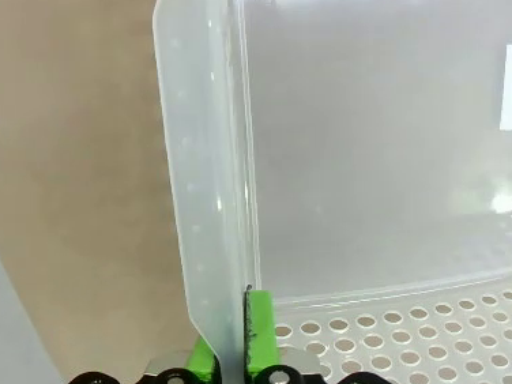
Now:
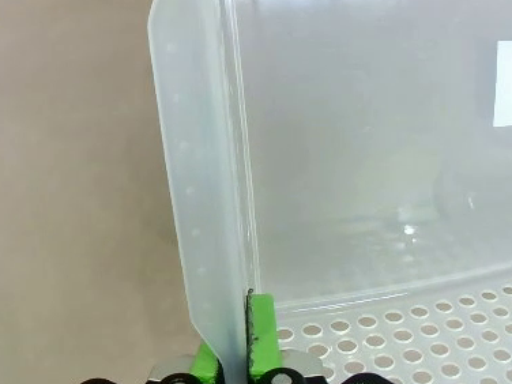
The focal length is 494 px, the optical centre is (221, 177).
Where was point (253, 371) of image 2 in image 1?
on the gripper
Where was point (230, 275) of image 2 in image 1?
moved
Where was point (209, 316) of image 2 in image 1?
moved
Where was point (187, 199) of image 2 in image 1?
moved
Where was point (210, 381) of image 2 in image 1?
on the gripper
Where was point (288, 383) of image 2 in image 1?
on the gripper
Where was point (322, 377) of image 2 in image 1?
on the gripper
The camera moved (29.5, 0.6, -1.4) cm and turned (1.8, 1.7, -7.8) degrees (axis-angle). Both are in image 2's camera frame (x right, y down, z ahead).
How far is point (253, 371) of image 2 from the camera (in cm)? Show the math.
Match in image 1: it moves with the camera, so can't triangulate
Estimated depth: about 10.7 cm
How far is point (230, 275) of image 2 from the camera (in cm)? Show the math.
Match in image 1: it moved, so can't triangulate
Estimated depth: about 11.6 cm
